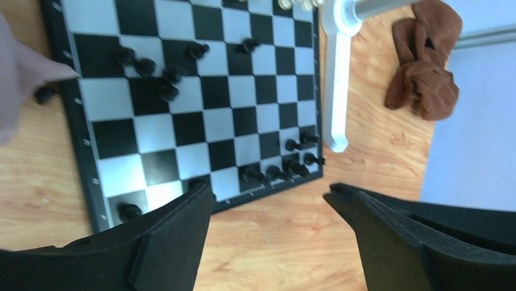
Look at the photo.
Check the distance from my fingertips to the board near (x=155, y=144).
A) 6.2 inches
B) 3.5 inches
C) 11.0 inches
D) 1.9 inches
A
From the jaws, how far left or right is the black pawn near (x=310, y=160)?
A) right: 1.4 inches
B) left: 1.4 inches
A
The pink cloth near (x=29, y=70): how far in front of the fingers, along the direction the hand points?
A) 1.5 inches
B) 3.2 inches
C) 15.1 inches
D) 7.0 inches
B
Need the left-right offset of the pink cloth near (x=29, y=70) wrt the fingertips.
A) right: 6.7 inches
B) left: 6.7 inches
B
Tool tip moves 4 inches along its heading. Still short of the black pawn near (x=310, y=160) afterwards?
A) No
B) Yes
B
